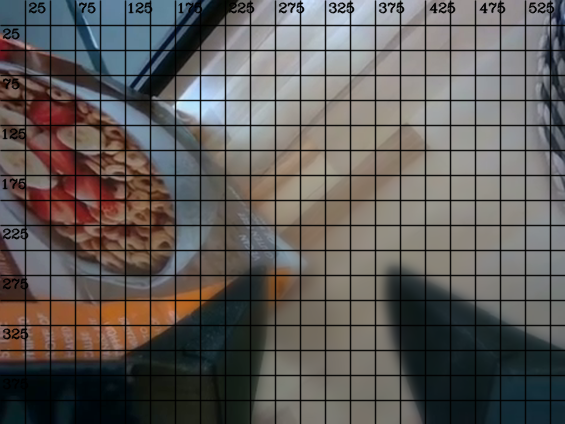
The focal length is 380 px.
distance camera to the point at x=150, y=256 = 7.0 inches.
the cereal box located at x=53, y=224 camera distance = 6.0 inches.
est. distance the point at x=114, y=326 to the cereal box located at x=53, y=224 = 2.0 inches.
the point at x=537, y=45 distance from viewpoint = 7.8 inches.
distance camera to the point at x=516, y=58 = 8.0 inches.
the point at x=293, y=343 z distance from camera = 9.7 inches.
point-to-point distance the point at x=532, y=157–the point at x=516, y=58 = 2.2 inches.
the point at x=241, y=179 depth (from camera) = 11.4 inches.
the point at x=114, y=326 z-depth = 5.4 inches.
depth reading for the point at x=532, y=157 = 7.6 inches.
